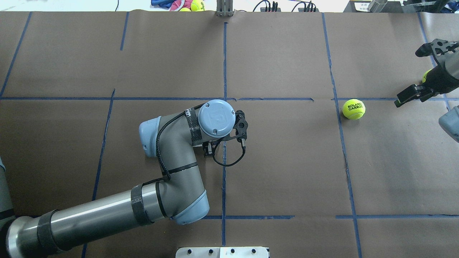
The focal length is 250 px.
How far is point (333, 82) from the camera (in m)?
0.929
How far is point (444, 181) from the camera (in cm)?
80.0
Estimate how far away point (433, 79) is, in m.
0.651
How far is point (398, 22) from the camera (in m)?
1.024
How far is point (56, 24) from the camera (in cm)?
101.0
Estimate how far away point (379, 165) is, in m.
0.818
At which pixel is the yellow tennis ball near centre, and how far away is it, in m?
(352, 109), 0.823 m
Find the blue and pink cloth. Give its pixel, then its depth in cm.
(174, 4), 116.6 cm
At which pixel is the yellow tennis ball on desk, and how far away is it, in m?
(195, 5), 1.116 m
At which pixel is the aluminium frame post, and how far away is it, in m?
(225, 8), 0.992 m
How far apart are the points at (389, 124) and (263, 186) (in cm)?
49.3
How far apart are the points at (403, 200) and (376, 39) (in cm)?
61.6
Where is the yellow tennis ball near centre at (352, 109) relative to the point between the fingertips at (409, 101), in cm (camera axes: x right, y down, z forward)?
-15.4, 2.0, 4.5
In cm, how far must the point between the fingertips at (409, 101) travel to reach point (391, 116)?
10.9
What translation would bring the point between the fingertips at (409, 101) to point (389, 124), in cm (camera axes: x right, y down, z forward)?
-0.7, 6.9, 8.5
